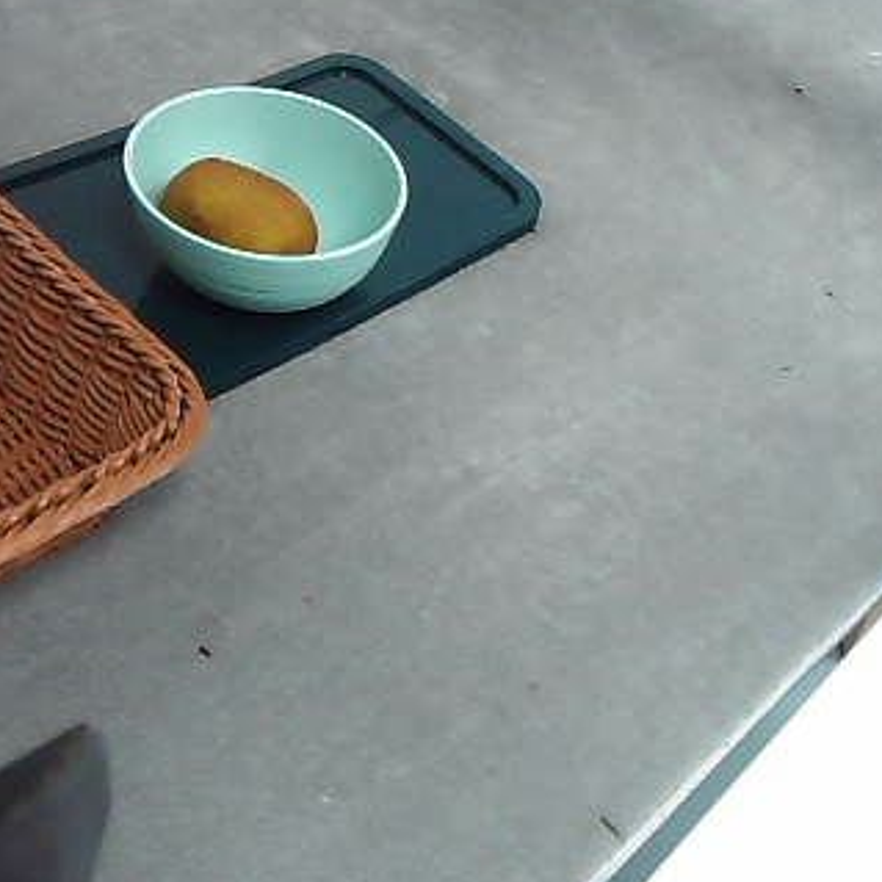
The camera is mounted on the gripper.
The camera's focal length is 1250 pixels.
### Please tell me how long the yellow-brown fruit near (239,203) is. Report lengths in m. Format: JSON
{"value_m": 0.066}

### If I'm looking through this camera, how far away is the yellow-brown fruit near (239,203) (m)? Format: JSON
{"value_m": 0.543}

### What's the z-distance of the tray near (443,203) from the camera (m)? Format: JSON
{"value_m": 0.652}

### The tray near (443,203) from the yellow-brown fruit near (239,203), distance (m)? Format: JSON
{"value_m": 0.137}

